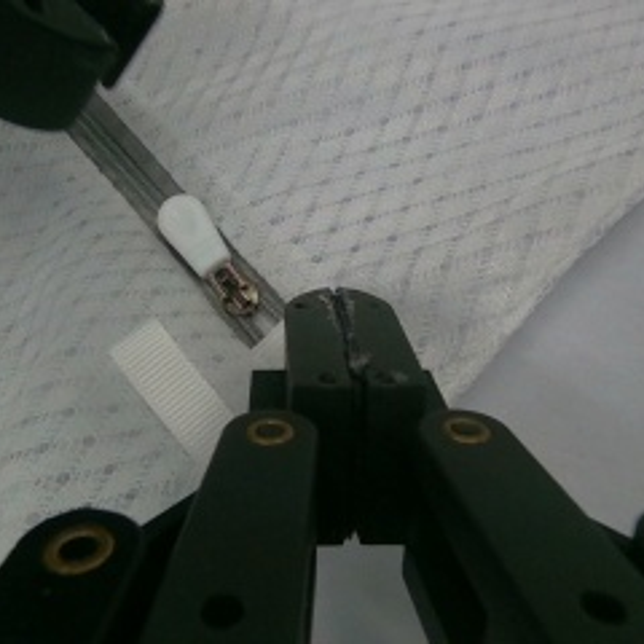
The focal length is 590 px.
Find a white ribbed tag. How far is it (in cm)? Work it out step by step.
Pixel: (183, 401)
Edge pixels: (154, 408), (198, 373)
Size in the image = √((198 - 154)² + (408 - 373)²) = 56 px
Actual size ≈ 1.1 cm
Distance = focal length × actual size / size in the image = 590 × 1.1 / 56 = 11.6 cm
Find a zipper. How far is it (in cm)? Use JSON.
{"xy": [242, 296], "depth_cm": 12.2}
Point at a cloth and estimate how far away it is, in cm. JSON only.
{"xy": [417, 143], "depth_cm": 13.0}
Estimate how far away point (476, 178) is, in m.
0.124
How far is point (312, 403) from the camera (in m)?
0.072
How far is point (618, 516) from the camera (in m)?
0.096
